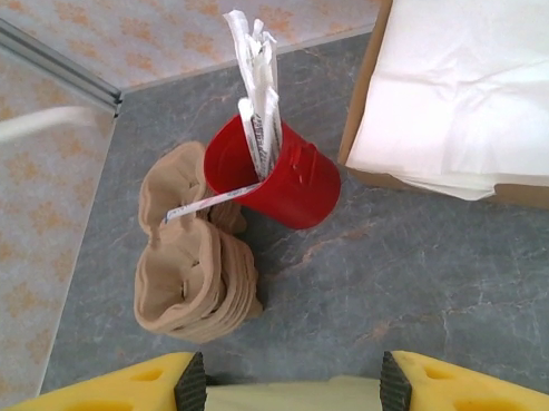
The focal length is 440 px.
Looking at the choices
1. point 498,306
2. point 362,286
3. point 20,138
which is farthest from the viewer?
point 20,138

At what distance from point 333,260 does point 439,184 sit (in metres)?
0.140

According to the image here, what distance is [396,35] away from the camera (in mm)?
438

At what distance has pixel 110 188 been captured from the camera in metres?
0.742

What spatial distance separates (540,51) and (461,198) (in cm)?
13.8

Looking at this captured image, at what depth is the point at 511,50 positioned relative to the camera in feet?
1.198

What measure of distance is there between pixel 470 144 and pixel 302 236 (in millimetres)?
205

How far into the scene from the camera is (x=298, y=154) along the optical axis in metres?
0.403

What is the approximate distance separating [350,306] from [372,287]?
0.030 m

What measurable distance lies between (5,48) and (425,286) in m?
0.737

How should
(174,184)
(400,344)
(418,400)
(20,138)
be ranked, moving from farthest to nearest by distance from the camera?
(20,138) → (174,184) → (400,344) → (418,400)

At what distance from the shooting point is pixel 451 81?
0.391 meters

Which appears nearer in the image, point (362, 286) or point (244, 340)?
point (362, 286)

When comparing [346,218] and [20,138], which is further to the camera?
[20,138]

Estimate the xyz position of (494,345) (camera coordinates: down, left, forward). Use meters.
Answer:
(0.114, -0.179, 0.345)

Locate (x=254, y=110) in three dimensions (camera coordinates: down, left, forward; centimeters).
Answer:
(-7.6, 1.6, 35.3)

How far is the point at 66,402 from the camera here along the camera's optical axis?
70 millimetres

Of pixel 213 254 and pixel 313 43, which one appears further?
pixel 313 43

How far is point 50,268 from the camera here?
78.7cm

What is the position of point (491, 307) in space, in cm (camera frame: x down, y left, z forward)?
(8.6, -18.1, 35.4)

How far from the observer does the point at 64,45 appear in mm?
740

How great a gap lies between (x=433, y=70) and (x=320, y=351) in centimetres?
29.4

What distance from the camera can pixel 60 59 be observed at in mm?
772
